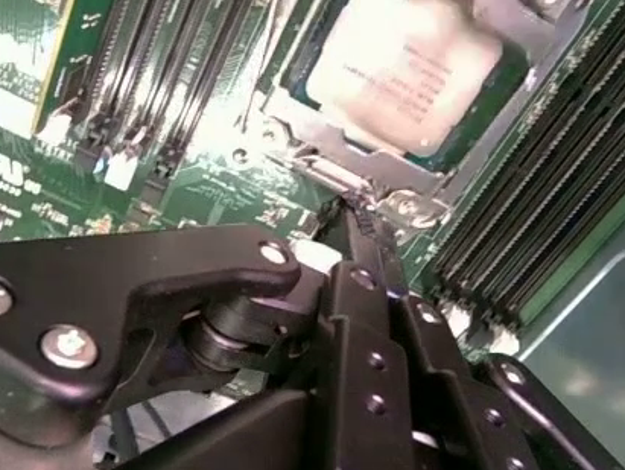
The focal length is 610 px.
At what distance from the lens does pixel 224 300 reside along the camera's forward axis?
0.105 meters

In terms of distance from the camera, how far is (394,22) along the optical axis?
0.536 feet

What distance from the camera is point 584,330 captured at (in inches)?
7.66

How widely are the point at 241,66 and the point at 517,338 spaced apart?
0.447 feet

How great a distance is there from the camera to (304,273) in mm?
125

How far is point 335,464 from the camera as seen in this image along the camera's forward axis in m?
0.068

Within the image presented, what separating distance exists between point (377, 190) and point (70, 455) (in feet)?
0.446

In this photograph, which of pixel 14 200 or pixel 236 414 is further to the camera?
pixel 14 200

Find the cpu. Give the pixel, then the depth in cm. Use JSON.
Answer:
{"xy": [411, 66], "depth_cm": 16.8}

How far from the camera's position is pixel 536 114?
7.10 inches

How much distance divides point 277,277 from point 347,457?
0.044 metres

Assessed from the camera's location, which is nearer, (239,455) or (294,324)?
(239,455)

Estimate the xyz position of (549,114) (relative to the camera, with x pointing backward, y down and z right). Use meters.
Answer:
(-0.180, -0.035, 0.070)

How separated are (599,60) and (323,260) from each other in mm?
103

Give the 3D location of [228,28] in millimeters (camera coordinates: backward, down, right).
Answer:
(-171, -57, -23)

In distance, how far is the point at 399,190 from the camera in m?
0.188

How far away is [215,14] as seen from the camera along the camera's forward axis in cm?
16.9

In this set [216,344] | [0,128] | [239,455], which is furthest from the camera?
[0,128]
